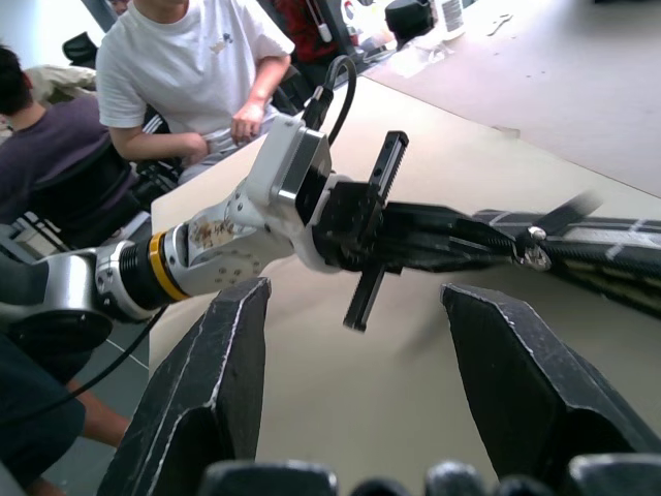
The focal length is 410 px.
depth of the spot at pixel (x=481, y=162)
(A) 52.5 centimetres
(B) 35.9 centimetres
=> (B) 35.9 centimetres
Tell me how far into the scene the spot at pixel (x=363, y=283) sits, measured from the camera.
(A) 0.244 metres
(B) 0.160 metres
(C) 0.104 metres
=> (A) 0.244 metres
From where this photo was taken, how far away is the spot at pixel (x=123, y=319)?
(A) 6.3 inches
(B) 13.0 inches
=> (B) 13.0 inches
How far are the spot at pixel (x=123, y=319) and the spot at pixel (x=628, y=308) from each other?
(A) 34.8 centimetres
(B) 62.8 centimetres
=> (A) 34.8 centimetres
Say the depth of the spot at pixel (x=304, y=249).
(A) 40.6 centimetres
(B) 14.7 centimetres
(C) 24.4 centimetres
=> (C) 24.4 centimetres
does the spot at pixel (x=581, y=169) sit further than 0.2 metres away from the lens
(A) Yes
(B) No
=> (A) Yes
